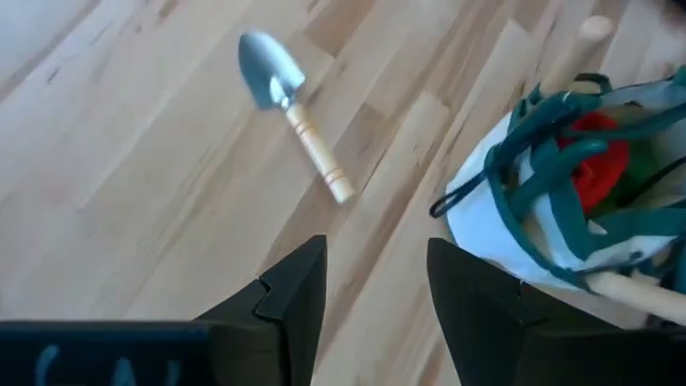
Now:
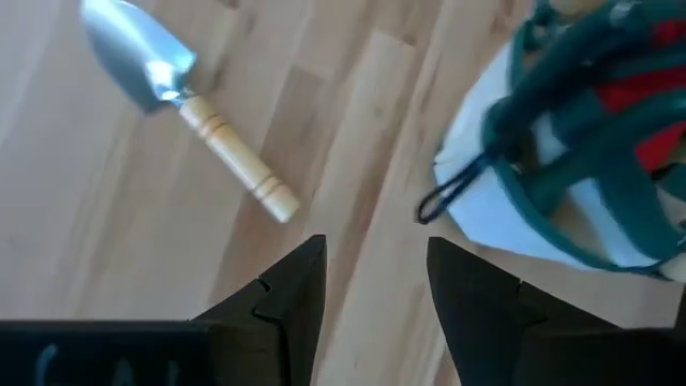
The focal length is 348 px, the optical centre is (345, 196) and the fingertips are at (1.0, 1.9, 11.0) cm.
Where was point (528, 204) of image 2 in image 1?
[509, 212]
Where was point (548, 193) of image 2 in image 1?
[520, 204]
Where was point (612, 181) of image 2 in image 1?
[557, 198]
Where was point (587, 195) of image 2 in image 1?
[544, 208]
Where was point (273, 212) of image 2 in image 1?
[335, 194]
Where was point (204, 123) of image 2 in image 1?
[300, 123]
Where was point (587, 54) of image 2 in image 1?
[552, 116]
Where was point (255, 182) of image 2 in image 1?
[326, 169]
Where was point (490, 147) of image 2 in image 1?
[488, 166]
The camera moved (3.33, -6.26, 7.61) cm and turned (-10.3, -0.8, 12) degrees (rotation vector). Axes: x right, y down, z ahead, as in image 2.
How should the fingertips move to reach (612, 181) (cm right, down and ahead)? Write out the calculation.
In image 1: (557, 198)
Lens distortion: small
Without the rotation = (557, 198) rotated by (10.3, 0.8, -12) degrees = (559, 88)
Parallax in y = 88 - 181 = -93 px
Pixels from centre = 88 - 196 = -108 px
Depth = (focal length * move down - pixels from centre * move ahead) / parallax = (348 * (-6.26) - (-108) * 7.61) / (-93) = (-2178.48 - (-821.88)) / (-93) = -1356.6 / (-93) = 14.6 cm
Right of the camera ~ 11.4 cm
Down from the camera ~ -0.6 cm
From the fingertips = (right, down, depth) - fingertips = (11.4, -0.6, 14.6) - (1.0, 1.9, 11.0) = (10.4, -2.5, 3.6) cm
If I closed now, would that point be between the fingertips? no
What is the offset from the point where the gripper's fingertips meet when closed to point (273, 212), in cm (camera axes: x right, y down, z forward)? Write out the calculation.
In image 1: (335, 194)
Lens distortion: small
Without the rotation = (335, 194) rotated by (10.3, 0.8, -12) degrees = (333, 133)
Parallax in y = 133 - 212 = -79 px
Pixels from centre = 133 - 196 = -63 px
Depth = (focal length * move down - pixels from centre * move ahead) / parallax = (348 * (-6.26) - (-63) * 7.61) / (-79) = (-2178.48 - (-479.43)) / (-79) = -1699.05 / (-79) = 21.5 cm
Right of the camera = (x - centre x) * depth / focal length = (273 - 345) * 21.5 / 348 = -4.4 cm
Down from the camera = (y - centre y) * depth / focal length = (212 - 196) * 21.5 / 348 = 1.0 cm
From the fingertips = (right, down, depth) - fingertips = (-4.4, 1.0, 21.5) - (1.0, 1.9, 11.0) = (-5.4, -0.9, 10.5) cm
If I closed now, would that point be between the fingertips? no
